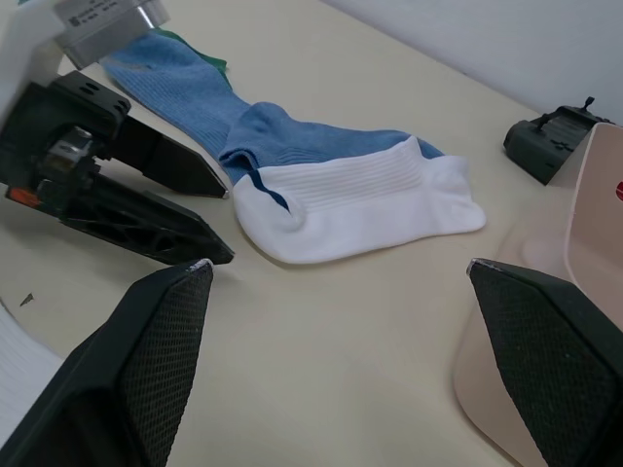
> I want the one farther from the camera, the point at (284, 107) or the white label at (106, 17).
point at (284, 107)
> depth from camera for the point at (34, 206)
(in inches) Leave out the unit.
6.8
> Judging from the image, how far is the white label at (106, 17) from the point at (43, 63)? (in inches) Leave out the unit.
1.3
> Of the point at (217, 254) and the point at (496, 343), which sits deeper in the scene?
point at (217, 254)
> Out of the point at (43, 63) and the point at (508, 282), which is closer in?
point at (508, 282)
> Based on this photo, what's the distance between the point at (496, 343) and the point at (334, 297)? (in inches) Leave out the unit.
5.6
